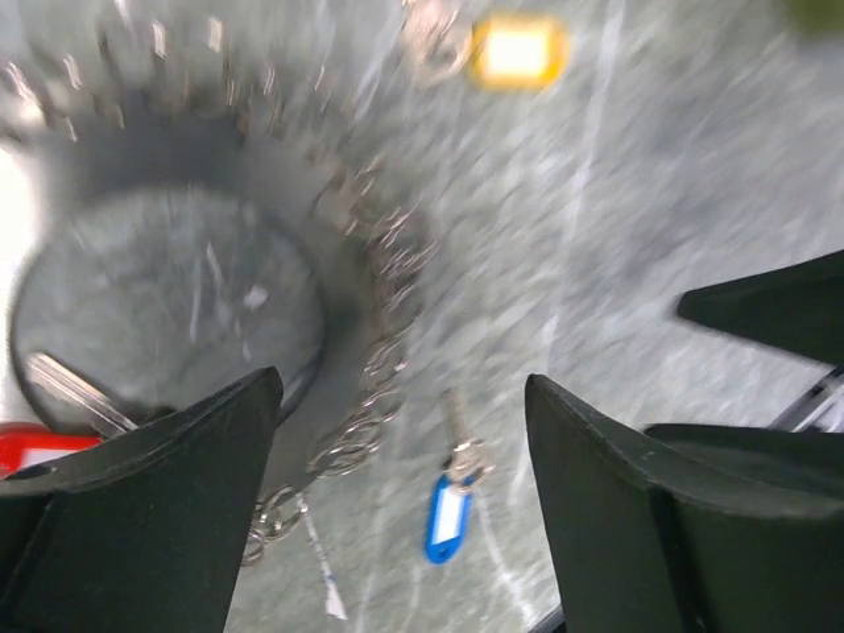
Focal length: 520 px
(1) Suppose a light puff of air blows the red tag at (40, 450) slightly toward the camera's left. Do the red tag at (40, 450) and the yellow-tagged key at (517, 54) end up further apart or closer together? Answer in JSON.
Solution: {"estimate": "further apart"}
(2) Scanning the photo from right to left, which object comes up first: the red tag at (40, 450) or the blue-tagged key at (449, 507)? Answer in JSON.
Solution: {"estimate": "the blue-tagged key"}
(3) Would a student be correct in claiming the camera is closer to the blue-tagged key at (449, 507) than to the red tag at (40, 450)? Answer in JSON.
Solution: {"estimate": "no"}
